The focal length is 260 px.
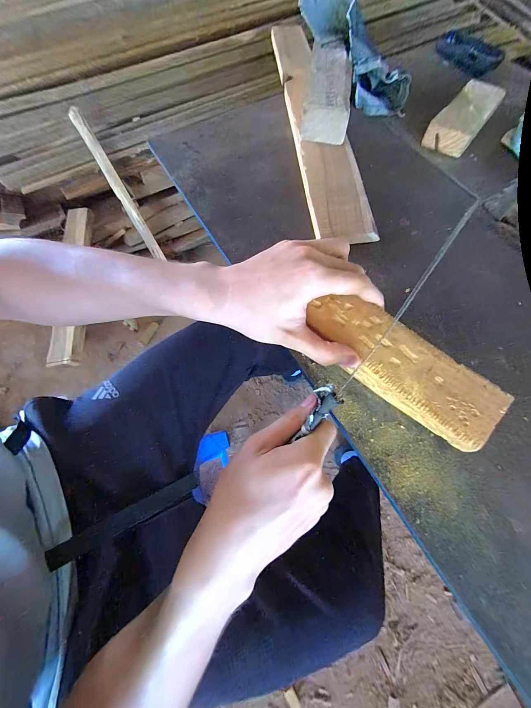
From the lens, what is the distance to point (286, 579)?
1.537 ft

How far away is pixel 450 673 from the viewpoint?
0.726 metres

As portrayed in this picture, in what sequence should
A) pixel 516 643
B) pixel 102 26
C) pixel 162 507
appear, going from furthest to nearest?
pixel 102 26, pixel 162 507, pixel 516 643

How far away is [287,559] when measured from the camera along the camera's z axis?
507 mm

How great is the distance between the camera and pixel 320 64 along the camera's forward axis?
0.360 meters

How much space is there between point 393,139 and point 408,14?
137.6 centimetres

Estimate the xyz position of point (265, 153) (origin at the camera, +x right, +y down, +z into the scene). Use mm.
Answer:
(0, -292, 383)

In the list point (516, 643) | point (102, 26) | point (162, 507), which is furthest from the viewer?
point (102, 26)

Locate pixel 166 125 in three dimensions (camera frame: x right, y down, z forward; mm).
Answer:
(-389, -899, 1038)

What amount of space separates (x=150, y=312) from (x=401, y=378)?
0.225m

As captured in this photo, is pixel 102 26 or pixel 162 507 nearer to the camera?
pixel 162 507

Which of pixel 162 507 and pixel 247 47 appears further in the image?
pixel 247 47

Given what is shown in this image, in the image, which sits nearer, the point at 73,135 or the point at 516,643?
the point at 516,643

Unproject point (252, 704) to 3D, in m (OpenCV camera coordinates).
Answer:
(-0.034, 0.927, 0.698)

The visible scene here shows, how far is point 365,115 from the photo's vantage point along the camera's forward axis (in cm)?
41.0

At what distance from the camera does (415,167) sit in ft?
1.195

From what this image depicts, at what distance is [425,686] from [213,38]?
82.25 inches

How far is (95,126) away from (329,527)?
1.527 meters

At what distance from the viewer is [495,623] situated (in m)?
0.183

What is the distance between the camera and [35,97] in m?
0.911

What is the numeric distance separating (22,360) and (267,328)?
1.251m

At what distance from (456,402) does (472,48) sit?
0.624m

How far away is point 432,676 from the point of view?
2.365ft
